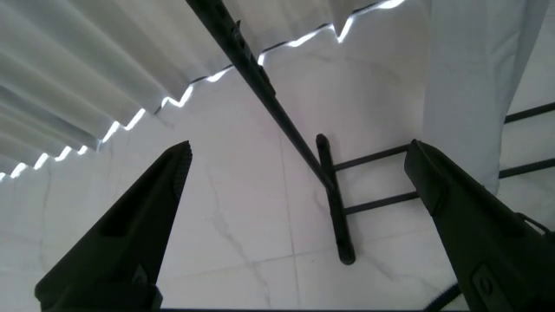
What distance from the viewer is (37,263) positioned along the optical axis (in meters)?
1.23

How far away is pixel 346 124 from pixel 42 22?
1.10 m

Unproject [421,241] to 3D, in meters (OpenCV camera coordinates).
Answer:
(0.368, 0.213, 0.705)

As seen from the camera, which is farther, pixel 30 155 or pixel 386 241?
pixel 30 155

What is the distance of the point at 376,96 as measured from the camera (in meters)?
0.95

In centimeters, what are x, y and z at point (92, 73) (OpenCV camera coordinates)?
(-76.5, -35.2, 117.7)

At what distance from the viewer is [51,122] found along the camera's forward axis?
1.31 meters

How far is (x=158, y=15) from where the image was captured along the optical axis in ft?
3.53

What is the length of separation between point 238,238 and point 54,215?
1.04 m

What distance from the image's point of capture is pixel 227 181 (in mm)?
1041

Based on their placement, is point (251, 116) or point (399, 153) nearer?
point (399, 153)

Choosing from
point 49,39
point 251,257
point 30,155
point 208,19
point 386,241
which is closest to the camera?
point 208,19

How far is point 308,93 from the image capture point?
108.0cm

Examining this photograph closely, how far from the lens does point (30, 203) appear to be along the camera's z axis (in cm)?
146.3

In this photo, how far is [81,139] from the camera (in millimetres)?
1413

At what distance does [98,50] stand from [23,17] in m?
0.22

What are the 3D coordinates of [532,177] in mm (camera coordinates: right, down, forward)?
(621, 49, 671)

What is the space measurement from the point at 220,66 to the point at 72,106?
2.309 feet

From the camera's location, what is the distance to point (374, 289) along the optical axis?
69.7 centimetres

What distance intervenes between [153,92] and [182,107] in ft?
0.48

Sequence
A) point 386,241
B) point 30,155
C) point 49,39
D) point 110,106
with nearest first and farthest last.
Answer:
point 386,241, point 49,39, point 110,106, point 30,155

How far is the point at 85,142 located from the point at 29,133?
0.27 metres

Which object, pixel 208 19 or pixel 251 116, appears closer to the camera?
pixel 208 19
